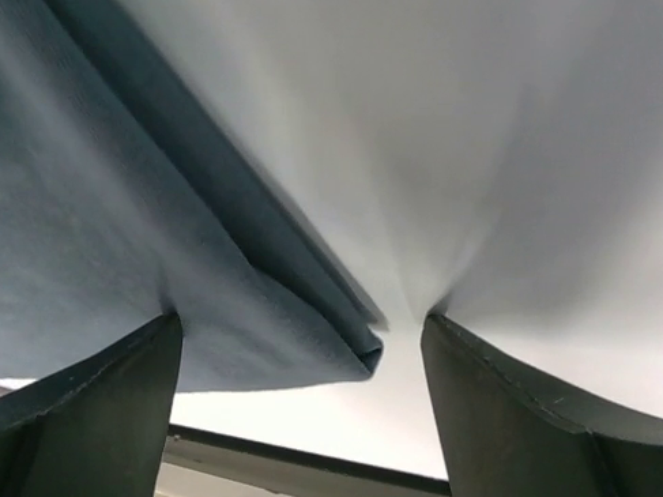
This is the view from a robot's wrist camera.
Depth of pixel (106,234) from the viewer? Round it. 13 centimeters
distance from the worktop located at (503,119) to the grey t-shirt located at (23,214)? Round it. 12 centimeters
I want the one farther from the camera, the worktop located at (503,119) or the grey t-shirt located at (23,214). the grey t-shirt
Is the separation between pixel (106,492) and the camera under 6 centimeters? no
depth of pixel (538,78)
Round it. 8 centimeters
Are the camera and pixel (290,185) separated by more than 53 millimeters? yes
